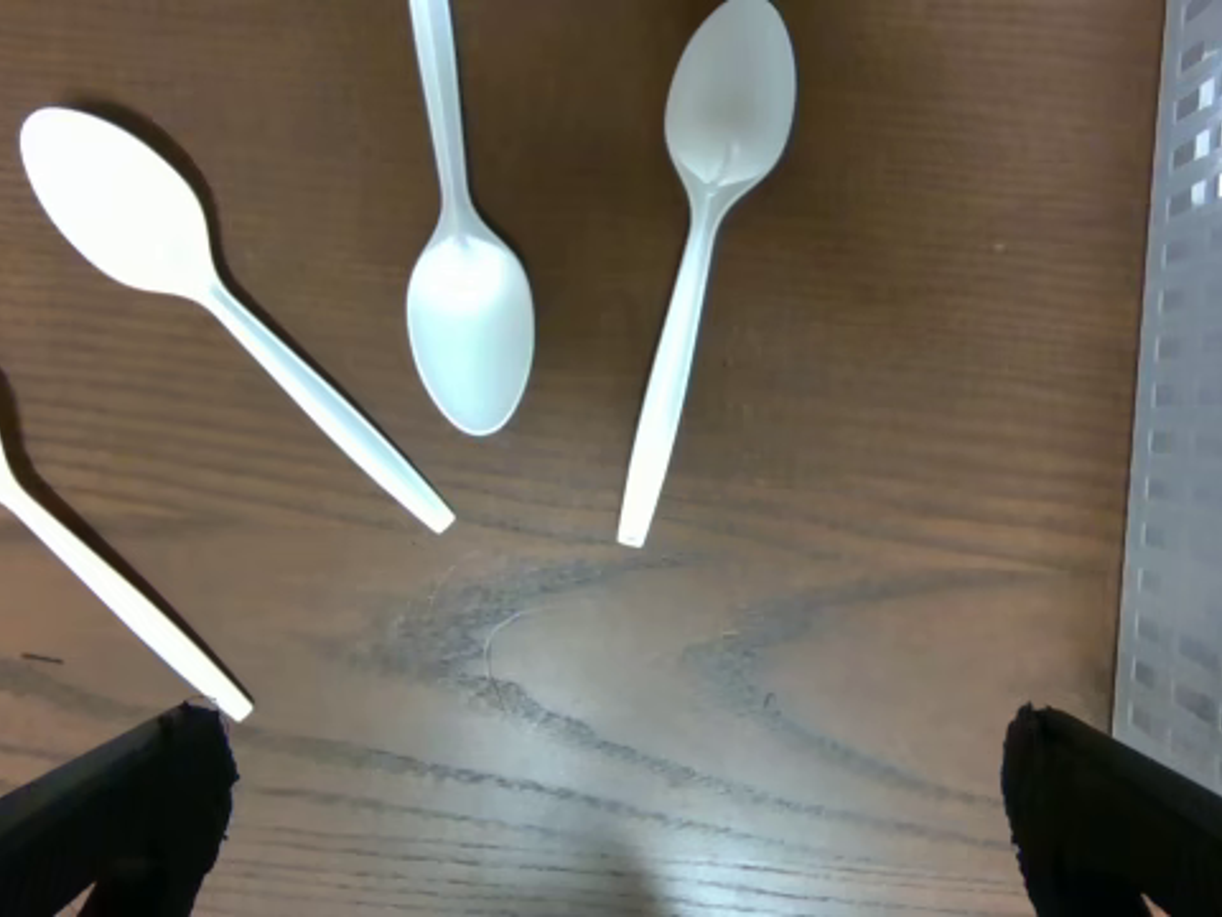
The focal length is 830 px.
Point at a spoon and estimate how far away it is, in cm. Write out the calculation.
Position in the image: (118, 199)
Edges: (32, 115), (444, 527)
Span in pixels = sqrt((444 - 32)**2 + (527 - 115)**2) = 583 px
True span ~ 17.2 cm
Distance from the camera = focal length * true span / span in pixels = 830 * 17.2 / 583 = 24.5 cm
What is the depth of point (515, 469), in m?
0.255
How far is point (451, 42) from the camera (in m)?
0.247
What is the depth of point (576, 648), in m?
0.258
